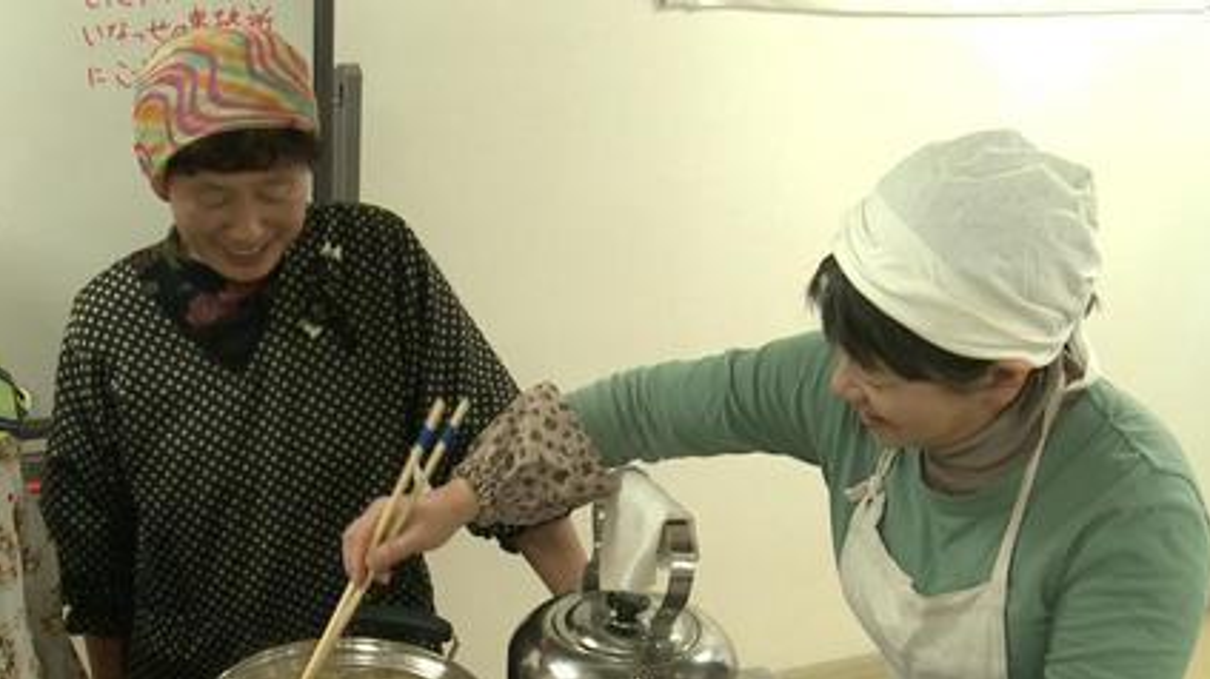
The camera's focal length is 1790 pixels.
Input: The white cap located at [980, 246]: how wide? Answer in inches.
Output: ~8.6 in
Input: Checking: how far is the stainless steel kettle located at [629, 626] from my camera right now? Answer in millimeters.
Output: ~1628 mm
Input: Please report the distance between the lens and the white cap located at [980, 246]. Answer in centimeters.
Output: ~148.6 cm
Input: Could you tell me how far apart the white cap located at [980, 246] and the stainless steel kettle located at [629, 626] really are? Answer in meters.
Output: ~0.447 m
